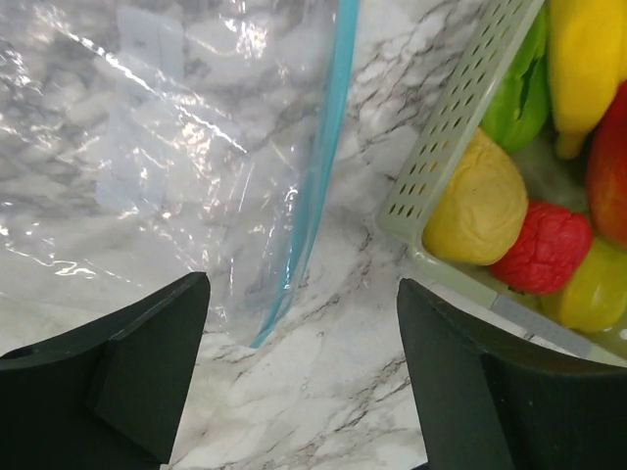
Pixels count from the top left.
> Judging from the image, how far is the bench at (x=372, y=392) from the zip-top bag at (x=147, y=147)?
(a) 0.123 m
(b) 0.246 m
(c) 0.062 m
b
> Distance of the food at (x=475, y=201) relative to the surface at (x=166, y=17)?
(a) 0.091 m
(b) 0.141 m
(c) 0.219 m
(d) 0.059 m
c
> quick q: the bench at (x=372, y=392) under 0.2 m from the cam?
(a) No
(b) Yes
a
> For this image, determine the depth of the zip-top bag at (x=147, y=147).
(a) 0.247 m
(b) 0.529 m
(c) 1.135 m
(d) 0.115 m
a
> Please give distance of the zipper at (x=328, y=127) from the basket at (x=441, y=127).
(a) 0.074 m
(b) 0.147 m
a
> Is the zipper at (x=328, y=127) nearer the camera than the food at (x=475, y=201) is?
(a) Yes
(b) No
b
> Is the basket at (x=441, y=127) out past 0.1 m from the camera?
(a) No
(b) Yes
b
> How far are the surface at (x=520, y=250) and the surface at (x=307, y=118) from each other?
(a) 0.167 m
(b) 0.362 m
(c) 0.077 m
a
